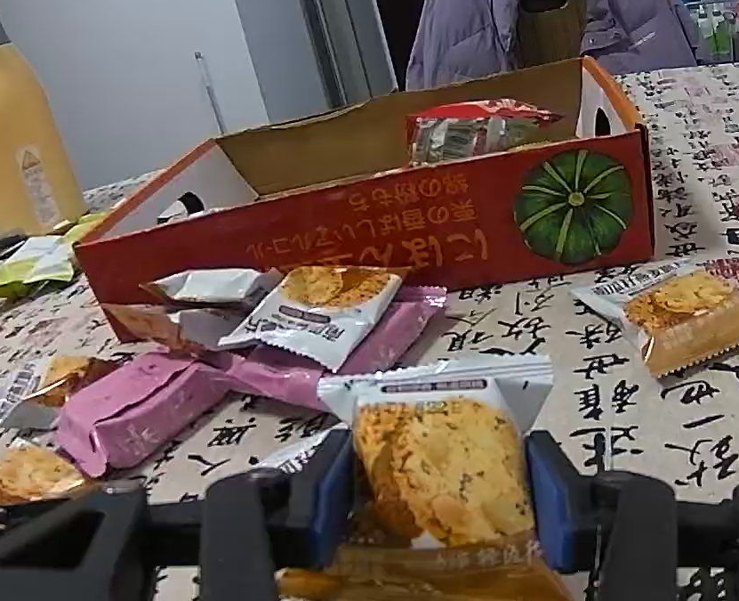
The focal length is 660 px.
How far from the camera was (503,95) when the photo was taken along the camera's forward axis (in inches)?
19.66

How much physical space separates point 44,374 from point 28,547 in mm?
317

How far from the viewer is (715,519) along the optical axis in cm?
8.2

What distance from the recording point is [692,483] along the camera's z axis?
186 millimetres

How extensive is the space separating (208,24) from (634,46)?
220.5 centimetres

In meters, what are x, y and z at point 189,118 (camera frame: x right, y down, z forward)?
(-0.873, -0.858, 3.014)

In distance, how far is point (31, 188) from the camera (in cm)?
72.0

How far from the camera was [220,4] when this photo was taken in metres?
2.713

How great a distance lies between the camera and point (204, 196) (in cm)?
51.8

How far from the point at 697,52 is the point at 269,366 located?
3.951 ft

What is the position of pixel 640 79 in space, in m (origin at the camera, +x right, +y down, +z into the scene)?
(0.299, -0.248, 0.666)

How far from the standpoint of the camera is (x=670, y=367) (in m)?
0.230

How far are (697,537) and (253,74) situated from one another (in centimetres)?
301.5

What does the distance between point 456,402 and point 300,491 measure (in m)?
0.046

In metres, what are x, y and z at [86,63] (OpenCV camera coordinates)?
(-1.451, -1.171, 2.977)

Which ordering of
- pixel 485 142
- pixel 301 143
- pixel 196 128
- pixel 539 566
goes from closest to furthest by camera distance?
pixel 539 566 → pixel 485 142 → pixel 301 143 → pixel 196 128

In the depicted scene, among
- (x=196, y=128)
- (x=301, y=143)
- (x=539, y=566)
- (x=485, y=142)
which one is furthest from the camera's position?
(x=196, y=128)

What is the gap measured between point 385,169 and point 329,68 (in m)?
3.460

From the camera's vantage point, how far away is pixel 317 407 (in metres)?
0.269

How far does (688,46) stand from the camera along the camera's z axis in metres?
1.110

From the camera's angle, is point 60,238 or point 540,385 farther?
point 60,238

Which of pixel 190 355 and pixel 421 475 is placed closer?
pixel 421 475

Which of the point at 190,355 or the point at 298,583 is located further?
the point at 190,355
